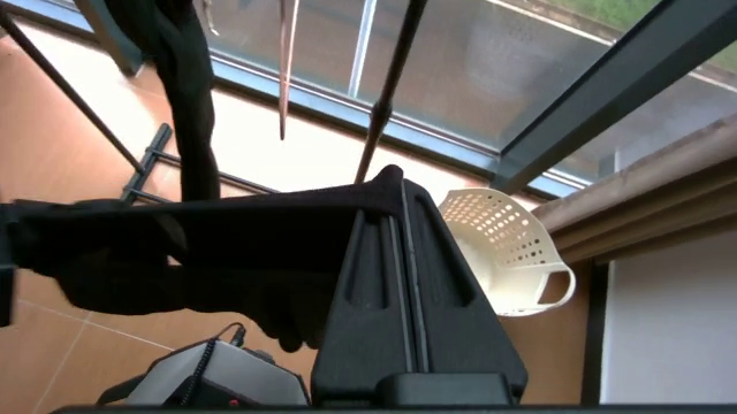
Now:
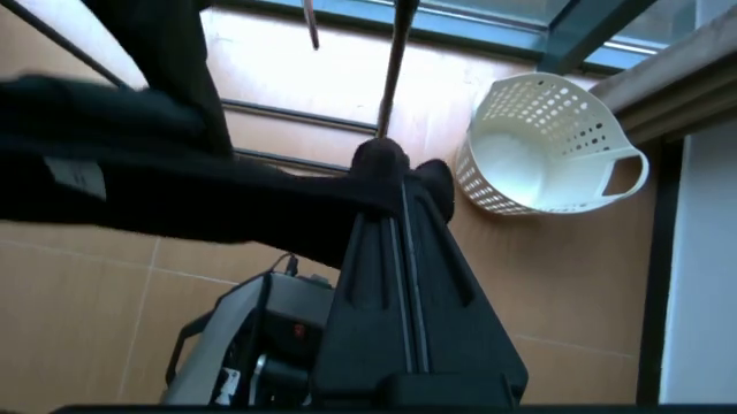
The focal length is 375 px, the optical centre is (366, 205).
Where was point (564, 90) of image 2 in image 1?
[509, 206]
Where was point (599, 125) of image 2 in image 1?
[537, 241]
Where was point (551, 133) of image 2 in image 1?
[497, 243]
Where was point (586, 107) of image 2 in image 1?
[527, 224]
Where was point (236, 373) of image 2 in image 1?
out of view
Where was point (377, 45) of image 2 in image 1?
[350, 141]
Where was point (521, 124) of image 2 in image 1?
[472, 231]
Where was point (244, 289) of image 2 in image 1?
[183, 354]
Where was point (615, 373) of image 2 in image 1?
out of view
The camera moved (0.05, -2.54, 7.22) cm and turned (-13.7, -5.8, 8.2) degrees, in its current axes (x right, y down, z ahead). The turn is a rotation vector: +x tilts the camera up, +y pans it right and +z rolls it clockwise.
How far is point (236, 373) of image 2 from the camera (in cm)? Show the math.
Same point in image 1: out of view, so can't triangulate
Depth by eye ≈ 97.3 cm
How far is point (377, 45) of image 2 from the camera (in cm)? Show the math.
Same point in image 1: (350, 141)
Lens distortion: small
Corrected for the turn = (350, 141) rotated by (13.7, 5.8, -8.2) degrees = (372, 44)
Shift in x = 372 - 377 = -5 px, too small to triangulate
Depth by eye ≈ 130.1 cm
